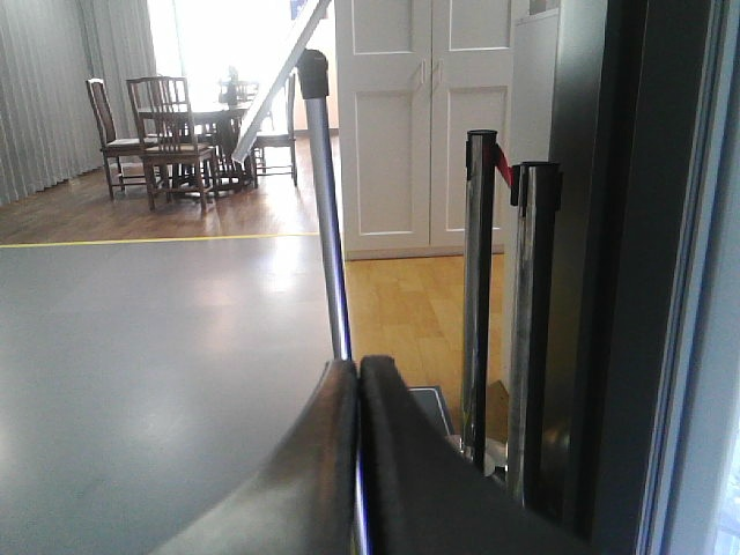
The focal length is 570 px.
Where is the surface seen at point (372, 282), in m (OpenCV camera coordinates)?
(0.086, 0.161, 2.993)

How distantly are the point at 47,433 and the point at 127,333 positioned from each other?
72.3 centimetres

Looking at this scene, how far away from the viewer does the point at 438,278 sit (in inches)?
117.42

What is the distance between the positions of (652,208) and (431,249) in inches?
117.08

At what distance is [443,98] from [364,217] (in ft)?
2.59

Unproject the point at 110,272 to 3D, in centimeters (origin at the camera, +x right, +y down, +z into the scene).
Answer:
(-141.6, 11.7, 331.6)

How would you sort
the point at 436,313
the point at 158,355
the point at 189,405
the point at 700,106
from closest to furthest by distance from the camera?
the point at 700,106, the point at 189,405, the point at 158,355, the point at 436,313

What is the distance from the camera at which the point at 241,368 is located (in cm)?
213.6

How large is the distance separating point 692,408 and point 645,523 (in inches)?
3.84

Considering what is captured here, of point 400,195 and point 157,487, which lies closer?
point 157,487

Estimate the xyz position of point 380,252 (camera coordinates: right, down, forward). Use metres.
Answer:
(0.144, 0.003, 3.360)

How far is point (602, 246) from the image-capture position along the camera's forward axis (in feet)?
1.39

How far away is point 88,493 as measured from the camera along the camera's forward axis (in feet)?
5.03

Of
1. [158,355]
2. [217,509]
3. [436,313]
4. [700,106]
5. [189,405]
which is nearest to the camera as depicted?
[217,509]

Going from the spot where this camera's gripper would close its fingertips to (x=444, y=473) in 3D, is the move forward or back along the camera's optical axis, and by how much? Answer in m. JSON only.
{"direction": "back", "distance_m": 0.046}

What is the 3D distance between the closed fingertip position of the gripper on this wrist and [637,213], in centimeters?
32.5

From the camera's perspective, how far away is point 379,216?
3.31m

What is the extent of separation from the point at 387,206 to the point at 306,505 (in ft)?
10.63

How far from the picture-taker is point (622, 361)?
0.41 metres

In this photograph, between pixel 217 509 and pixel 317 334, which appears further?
pixel 317 334

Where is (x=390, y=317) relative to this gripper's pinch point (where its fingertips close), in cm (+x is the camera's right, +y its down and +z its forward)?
(15.0, 26.2, 242.8)

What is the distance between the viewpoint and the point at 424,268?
10.298 feet

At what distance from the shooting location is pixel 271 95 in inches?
23.23

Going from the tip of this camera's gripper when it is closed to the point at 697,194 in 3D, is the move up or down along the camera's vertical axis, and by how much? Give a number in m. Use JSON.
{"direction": "up", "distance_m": 0.066}

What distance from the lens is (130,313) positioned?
2699 millimetres

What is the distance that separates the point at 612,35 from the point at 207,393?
1847mm

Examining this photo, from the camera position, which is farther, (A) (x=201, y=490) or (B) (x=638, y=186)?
(A) (x=201, y=490)
